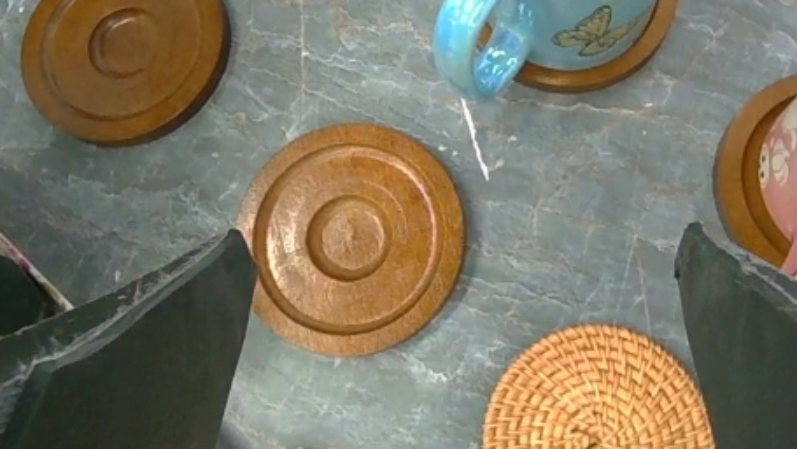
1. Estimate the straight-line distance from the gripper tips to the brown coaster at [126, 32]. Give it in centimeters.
31.9cm
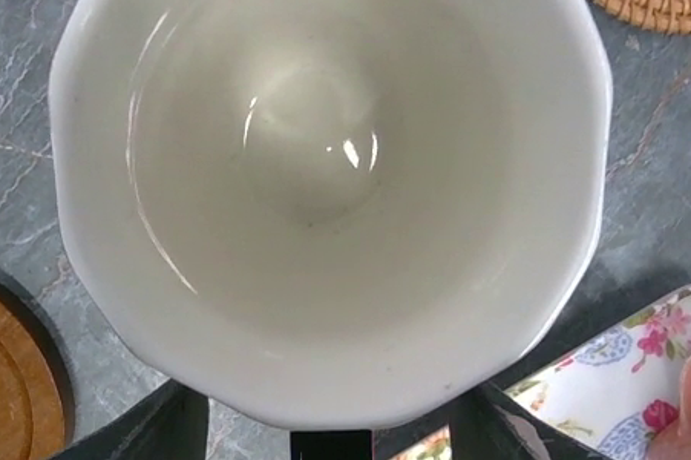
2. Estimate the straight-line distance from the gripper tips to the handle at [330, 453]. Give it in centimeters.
3.2cm
